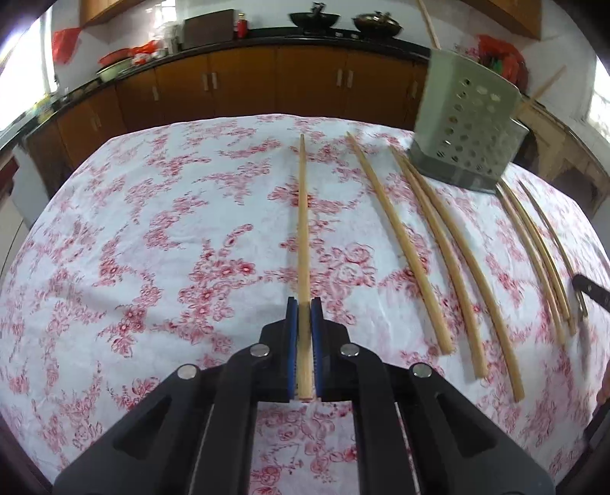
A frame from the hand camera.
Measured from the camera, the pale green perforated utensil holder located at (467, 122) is 16.3 cm away.
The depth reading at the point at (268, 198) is 18.5 cm.
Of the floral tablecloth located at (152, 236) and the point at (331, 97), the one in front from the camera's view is the floral tablecloth located at (152, 236).
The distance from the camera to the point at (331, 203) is 18.5 cm.
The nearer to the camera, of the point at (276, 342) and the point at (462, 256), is the point at (276, 342).
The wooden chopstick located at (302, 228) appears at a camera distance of 16.4 cm.
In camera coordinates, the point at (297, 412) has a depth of 9.2 cm.
